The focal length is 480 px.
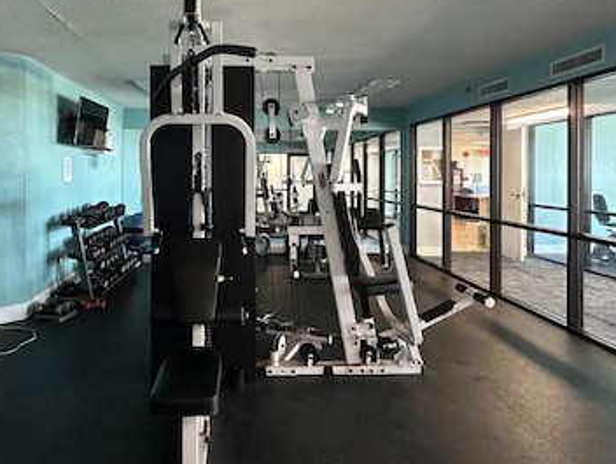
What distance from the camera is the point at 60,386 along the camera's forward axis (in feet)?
10.0

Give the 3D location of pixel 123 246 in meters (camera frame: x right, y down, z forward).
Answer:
(-2.39, 0.17, 5.96)

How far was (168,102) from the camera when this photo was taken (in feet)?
9.55

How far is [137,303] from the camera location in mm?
5005

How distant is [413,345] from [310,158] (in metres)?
1.50

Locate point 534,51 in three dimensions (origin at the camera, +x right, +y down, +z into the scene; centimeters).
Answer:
(204, -169, 458)

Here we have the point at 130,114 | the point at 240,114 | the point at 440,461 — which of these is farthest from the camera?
the point at 130,114

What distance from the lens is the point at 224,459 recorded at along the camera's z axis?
2435mm

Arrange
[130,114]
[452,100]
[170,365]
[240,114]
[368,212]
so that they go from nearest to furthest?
[170,365]
[240,114]
[368,212]
[452,100]
[130,114]

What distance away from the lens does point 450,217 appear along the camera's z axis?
7146 millimetres

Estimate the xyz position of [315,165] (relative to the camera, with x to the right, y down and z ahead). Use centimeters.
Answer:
(3, -49, 341)

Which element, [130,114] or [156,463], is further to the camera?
[130,114]

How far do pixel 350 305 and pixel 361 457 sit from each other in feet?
3.66

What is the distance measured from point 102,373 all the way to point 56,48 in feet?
9.05

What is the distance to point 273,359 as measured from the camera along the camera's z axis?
3487mm

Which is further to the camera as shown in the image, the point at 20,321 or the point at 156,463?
the point at 20,321

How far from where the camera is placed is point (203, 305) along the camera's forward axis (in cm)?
207

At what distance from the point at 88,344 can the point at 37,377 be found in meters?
0.65

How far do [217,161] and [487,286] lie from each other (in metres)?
4.51

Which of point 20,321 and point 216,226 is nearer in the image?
point 216,226

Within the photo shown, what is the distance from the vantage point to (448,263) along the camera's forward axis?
7313 mm

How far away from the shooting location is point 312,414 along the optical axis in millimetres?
2974

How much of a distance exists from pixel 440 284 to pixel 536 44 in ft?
10.1
